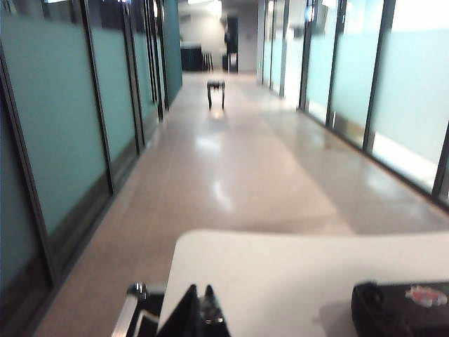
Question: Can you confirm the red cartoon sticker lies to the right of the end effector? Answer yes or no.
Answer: Yes

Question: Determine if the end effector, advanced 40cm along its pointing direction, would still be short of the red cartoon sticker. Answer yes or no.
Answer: No

